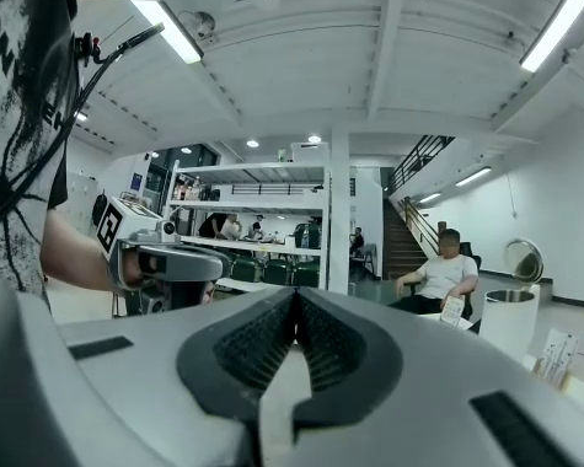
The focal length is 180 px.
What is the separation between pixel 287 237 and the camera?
177.4 centimetres

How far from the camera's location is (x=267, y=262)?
6.544 ft

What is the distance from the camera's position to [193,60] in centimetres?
105.1

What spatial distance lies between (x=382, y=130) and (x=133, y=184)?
5.991 m

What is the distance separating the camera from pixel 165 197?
5597 millimetres

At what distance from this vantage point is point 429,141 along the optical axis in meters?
3.788

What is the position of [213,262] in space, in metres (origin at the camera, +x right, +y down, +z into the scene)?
(-0.080, 0.031, 0.186)

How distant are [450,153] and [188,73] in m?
4.698

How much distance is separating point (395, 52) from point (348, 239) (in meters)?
2.031

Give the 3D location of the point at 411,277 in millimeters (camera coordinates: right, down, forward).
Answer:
(1190, 482, 1696)

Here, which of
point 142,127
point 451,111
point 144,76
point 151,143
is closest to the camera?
point 144,76

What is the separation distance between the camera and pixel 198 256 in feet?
0.605

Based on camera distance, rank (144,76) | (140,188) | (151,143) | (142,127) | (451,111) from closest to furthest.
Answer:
(144,76) → (451,111) → (142,127) → (151,143) → (140,188)

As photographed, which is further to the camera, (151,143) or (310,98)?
(151,143)

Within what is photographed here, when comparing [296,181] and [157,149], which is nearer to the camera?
[296,181]

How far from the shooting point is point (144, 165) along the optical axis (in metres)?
4.352

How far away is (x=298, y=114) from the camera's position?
7.433 feet

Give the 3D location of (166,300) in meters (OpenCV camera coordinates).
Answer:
(-0.161, 0.092, 0.218)

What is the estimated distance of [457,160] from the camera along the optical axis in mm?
2876

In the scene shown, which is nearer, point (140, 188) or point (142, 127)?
point (142, 127)

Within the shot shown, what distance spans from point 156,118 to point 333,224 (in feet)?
11.080

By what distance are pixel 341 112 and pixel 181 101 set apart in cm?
233.1

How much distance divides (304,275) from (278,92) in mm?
2192
